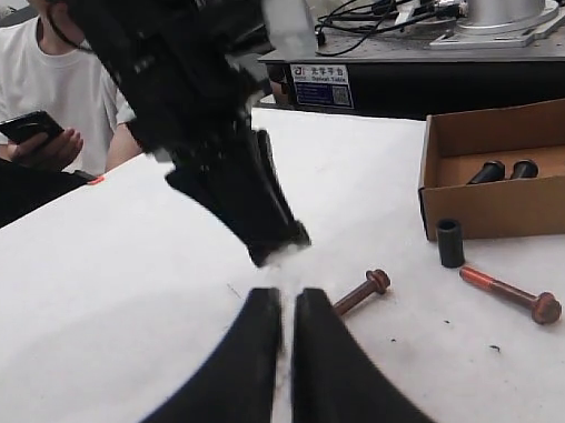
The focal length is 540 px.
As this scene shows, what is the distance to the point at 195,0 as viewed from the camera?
9.18 inches

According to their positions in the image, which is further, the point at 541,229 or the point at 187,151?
the point at 541,229

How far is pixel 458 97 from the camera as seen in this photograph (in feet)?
2.236

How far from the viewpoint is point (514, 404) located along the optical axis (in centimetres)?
29.6

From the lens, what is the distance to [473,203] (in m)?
0.422

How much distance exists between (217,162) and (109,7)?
3.58 inches

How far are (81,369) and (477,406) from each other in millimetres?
285

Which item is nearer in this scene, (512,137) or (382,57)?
(512,137)

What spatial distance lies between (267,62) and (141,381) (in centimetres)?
63.3

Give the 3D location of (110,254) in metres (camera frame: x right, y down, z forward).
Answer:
(-0.179, 0.045, 0.567)

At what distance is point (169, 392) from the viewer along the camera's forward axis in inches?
14.69

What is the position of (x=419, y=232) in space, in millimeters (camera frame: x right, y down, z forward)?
(116, 18, 456)

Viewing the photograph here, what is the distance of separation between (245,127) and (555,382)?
0.719 ft

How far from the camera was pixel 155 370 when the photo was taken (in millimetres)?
395

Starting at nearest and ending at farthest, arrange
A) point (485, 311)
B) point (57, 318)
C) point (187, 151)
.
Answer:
point (187, 151), point (485, 311), point (57, 318)

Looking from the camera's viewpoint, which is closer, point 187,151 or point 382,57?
point 187,151

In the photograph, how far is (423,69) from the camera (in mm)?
697

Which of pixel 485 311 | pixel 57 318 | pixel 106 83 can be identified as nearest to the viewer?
pixel 485 311

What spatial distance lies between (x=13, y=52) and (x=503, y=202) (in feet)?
3.240

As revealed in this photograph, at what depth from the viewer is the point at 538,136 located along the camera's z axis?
52.7 cm

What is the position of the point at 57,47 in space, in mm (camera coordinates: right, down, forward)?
(-431, -316, 1029)

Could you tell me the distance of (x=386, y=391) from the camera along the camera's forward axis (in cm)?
7.6

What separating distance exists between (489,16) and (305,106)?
323mm
